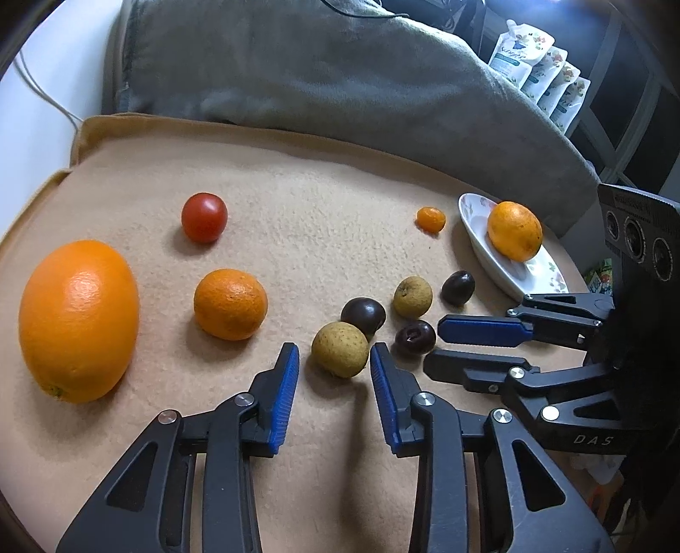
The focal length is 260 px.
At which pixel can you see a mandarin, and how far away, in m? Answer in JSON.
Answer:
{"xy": [230, 304], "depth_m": 0.106}

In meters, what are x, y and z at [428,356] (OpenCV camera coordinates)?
(0.046, 0.036, 0.121)

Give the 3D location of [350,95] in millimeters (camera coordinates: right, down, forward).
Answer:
(15, -185, 210)

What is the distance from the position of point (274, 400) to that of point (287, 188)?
17.6cm

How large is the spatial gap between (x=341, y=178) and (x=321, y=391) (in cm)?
19.7

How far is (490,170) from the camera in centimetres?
30.0

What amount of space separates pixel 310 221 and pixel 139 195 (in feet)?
0.468

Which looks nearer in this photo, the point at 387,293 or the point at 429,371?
the point at 429,371

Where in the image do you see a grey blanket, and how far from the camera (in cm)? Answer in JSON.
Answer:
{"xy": [340, 85], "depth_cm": 20.4}

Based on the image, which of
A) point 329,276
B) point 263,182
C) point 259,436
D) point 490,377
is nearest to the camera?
point 259,436

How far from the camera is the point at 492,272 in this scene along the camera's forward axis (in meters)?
0.198

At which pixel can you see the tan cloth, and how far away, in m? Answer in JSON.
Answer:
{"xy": [298, 204], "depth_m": 0.198}

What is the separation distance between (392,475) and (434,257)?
171 millimetres

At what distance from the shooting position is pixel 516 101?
211 mm

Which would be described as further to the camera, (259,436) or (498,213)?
(498,213)

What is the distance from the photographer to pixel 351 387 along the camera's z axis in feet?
0.405

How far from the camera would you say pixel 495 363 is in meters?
0.103

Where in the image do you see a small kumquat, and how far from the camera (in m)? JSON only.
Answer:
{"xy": [430, 219], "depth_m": 0.225}

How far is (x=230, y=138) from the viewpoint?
0.737 feet

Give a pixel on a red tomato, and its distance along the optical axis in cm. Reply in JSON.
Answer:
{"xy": [204, 217], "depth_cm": 13.8}

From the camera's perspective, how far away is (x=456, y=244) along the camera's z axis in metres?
0.238

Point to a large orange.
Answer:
[79, 319]

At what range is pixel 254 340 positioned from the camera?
0.409 feet
